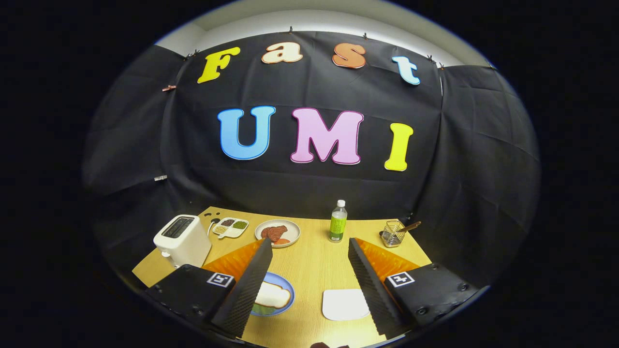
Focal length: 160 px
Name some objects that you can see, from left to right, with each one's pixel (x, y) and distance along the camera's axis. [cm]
colorful letter cutout: [228, 119], 70.2 cm
white divided tray: [230, 232], 60.7 cm
blue plate: [273, 278], 37.7 cm
brown meat slice: [275, 233], 62.9 cm
white plate: [293, 233], 66.6 cm
colorful letter cutout: [312, 126], 71.6 cm
green labeled bottle: [339, 216], 58.0 cm
metal wire basket: [390, 237], 57.2 cm
colorful letter cutout: [402, 132], 72.8 cm

